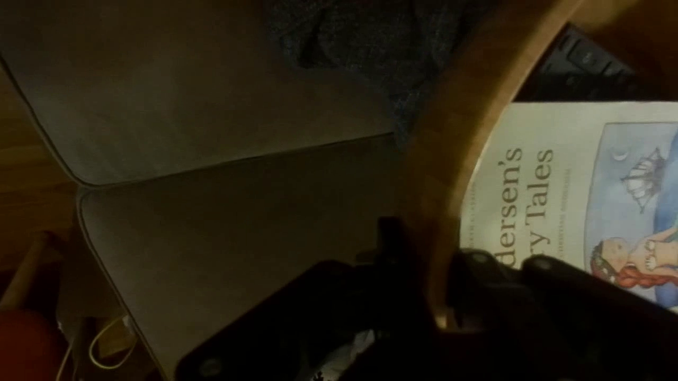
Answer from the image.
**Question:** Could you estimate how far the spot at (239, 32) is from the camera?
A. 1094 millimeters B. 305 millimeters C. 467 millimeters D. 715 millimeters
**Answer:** C. 467 millimeters

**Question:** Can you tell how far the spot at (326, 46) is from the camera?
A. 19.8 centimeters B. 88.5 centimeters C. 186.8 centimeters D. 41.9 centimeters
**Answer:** D. 41.9 centimeters

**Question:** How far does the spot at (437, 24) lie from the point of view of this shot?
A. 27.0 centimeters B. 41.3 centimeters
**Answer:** B. 41.3 centimeters

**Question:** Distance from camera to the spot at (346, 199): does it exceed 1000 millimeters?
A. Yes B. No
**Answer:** B. No

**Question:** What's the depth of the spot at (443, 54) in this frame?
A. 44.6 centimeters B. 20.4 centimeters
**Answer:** A. 44.6 centimeters

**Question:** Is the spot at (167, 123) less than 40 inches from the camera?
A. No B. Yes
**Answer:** B. Yes

